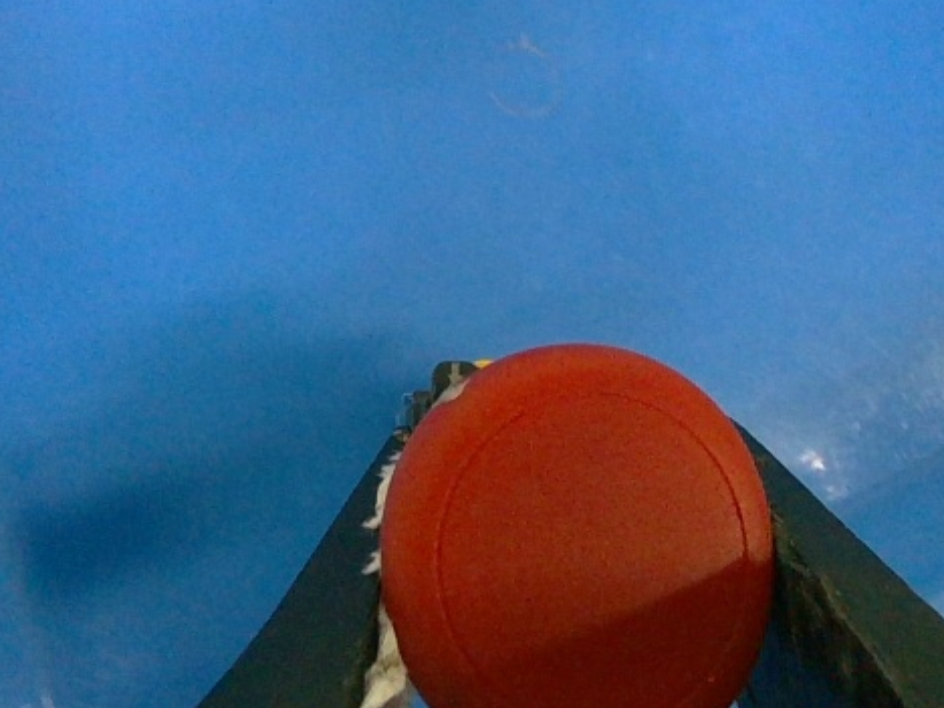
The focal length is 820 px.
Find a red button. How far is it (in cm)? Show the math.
Location: (579, 547)
Edges: (382, 539), (771, 539)
Size in the image = 771 - 382 = 389 px
Physical size ≈ 3.5 cm
Depth = focal length * physical size / size in the image = 820 * 3.5 / 389 = 7.4 cm
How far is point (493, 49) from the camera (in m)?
0.168
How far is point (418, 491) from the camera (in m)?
0.071
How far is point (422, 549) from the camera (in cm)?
6.9
